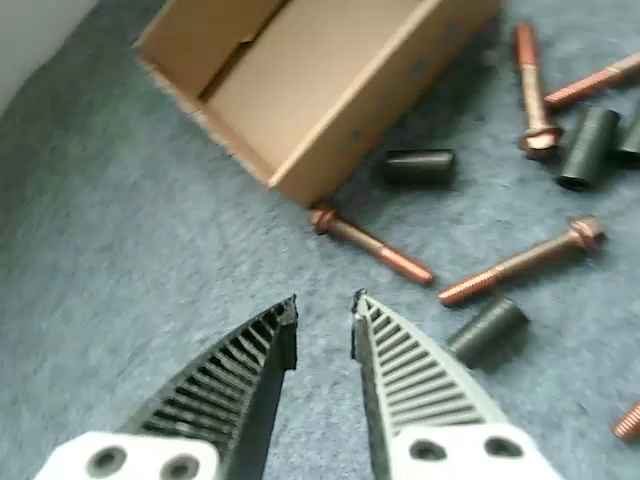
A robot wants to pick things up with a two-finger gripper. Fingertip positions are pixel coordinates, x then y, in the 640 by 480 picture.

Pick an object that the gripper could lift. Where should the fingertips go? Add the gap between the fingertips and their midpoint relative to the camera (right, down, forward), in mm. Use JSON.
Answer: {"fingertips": [[407, 222], [463, 123]], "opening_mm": 58, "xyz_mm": [60, -34, 233]}

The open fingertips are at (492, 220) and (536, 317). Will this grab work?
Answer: Yes

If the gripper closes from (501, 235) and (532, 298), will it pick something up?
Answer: Yes

